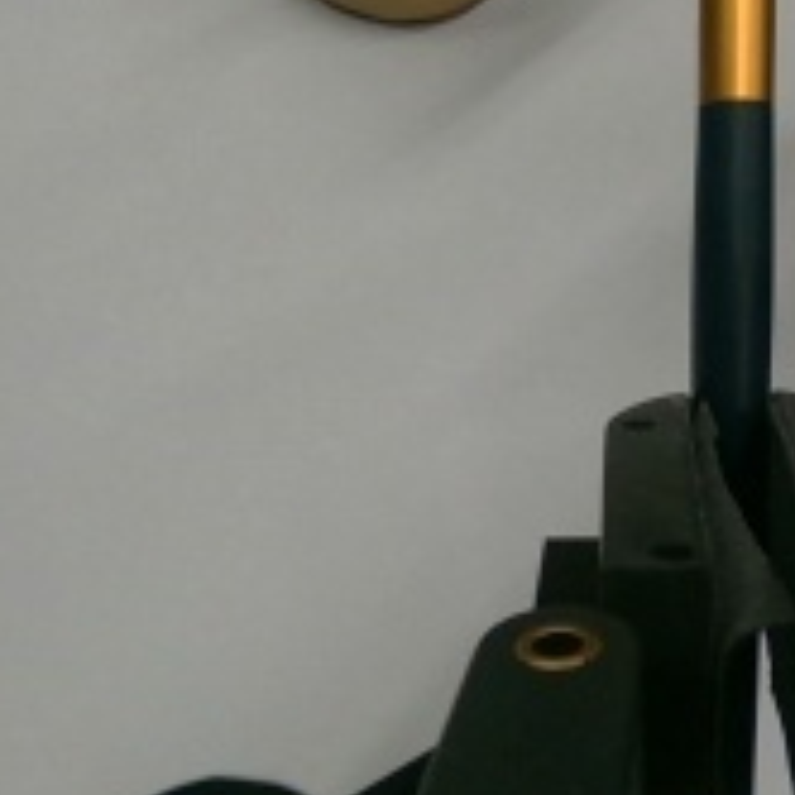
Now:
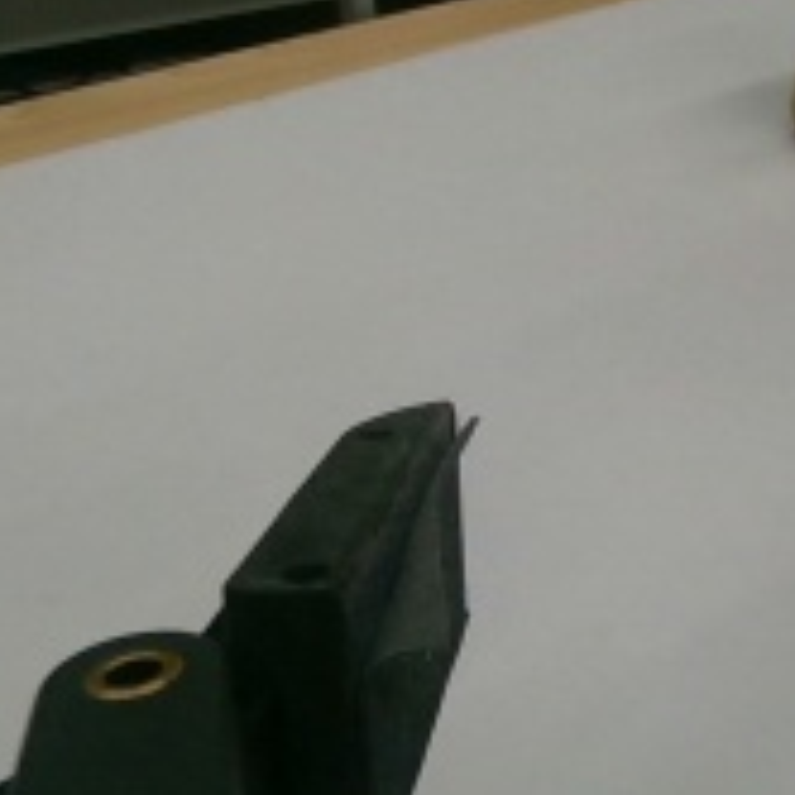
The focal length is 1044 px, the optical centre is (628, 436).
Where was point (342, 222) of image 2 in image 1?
out of view
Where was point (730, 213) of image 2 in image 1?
[198, 122]
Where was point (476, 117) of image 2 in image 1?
out of view
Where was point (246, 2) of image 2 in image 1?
out of view
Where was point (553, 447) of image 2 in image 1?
out of view
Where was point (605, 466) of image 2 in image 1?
out of view
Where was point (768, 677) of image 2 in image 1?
out of view
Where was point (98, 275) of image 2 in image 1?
out of view
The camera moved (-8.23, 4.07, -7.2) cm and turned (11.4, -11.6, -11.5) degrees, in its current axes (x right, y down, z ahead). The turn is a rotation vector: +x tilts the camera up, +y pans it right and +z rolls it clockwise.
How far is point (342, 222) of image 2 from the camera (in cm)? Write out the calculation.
Same point in image 1: out of view, so can't triangulate
Estimated depth ≈ 36.7 cm
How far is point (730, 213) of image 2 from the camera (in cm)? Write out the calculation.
Same point in image 1: (198, 122)
Lens distortion: small
Corrected for the turn = (198, 122) rotated by (-11.4, 11.6, 11.5) degrees = (485, 297)
Disparity in x = 485 − 730 = -245 px
Pixels from centre = 485 − 628 = -143 px
Depth = (focal length × move right − pixels from centre × move ahead) ÷ disparity = (1044 × (-8.23) − (-143) × (-7.2)) ÷ (-245) = (-8592.12 − 1029.6) ÷ (-245) = -9621.72 ÷ (-245) = 39.3 cm
